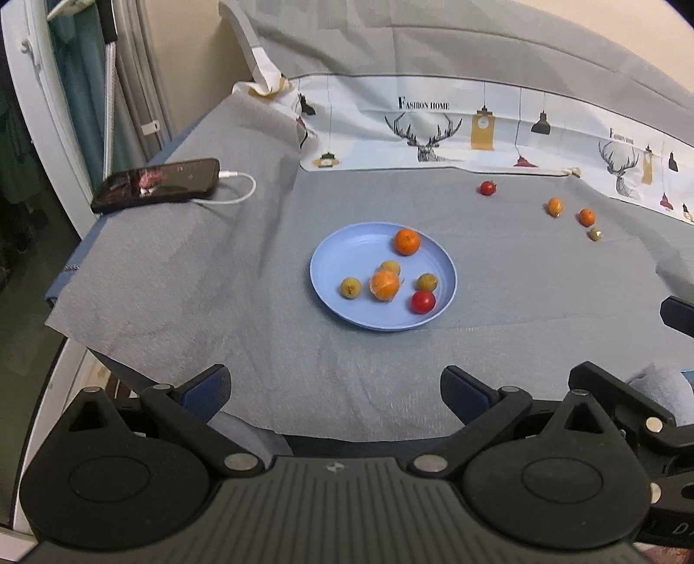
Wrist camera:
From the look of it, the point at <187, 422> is 7 centimeters from the camera.
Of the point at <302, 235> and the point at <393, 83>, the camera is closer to the point at <302, 235>.
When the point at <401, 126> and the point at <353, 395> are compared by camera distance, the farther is the point at <401, 126>.
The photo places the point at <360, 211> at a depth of 55 centimeters.
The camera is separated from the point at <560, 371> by 33 centimeters.
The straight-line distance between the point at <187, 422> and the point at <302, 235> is 44 centimeters.
